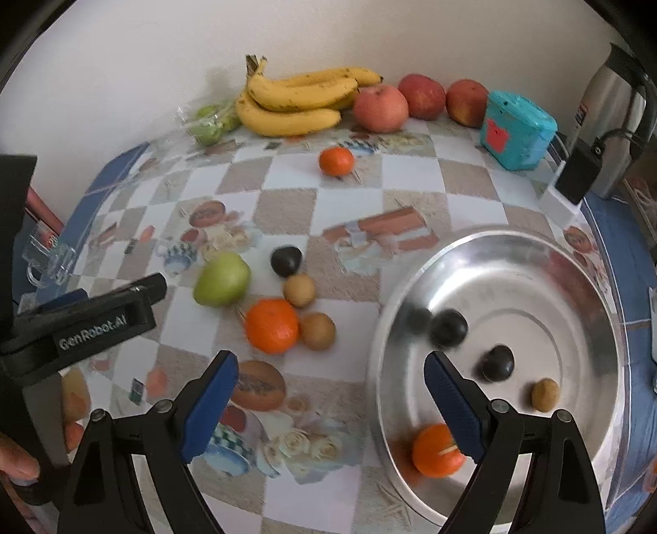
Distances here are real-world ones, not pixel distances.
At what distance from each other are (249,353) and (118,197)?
424 mm

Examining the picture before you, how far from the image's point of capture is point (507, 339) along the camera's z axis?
0.162 metres

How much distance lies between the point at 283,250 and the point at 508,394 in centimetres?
21.8

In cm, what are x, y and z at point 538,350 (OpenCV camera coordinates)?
(17.6, 6.6, 15.1)

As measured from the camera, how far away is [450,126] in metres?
0.310

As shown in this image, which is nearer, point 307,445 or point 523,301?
point 307,445

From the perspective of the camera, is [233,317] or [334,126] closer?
[233,317]

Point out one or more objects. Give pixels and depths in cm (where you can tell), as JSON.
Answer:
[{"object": "teal box", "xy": [517, 131], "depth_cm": 20.3}, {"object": "orange fruit", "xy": [435, 452], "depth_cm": 11.0}, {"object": "metal bowl", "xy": [581, 289]}, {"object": "small brown fruit", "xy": [545, 394]}]

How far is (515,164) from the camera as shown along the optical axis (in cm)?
23.9

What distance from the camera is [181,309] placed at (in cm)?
21.8

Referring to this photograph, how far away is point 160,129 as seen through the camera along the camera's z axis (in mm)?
458

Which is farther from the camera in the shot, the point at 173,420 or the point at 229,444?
the point at 229,444

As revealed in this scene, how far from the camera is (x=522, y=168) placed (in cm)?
24.6

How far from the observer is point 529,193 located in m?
0.232

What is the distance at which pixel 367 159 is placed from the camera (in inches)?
11.00

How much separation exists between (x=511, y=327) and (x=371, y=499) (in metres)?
0.172

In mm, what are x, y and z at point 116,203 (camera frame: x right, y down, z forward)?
(-392, -126, 342)

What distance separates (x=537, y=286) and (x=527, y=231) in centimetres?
5.1
